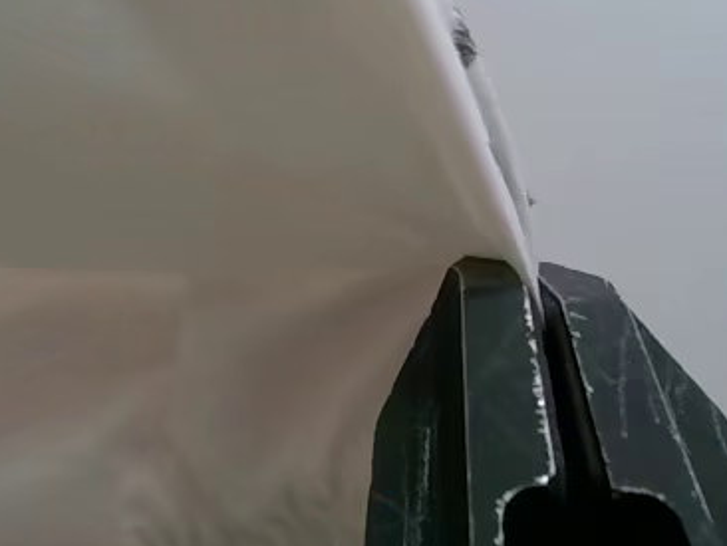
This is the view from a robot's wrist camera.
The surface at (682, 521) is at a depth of 56 millimeters.
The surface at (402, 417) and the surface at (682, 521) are 25 millimeters apart.
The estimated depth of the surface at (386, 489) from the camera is 65 millimeters.
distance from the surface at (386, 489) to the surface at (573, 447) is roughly 16 millimeters
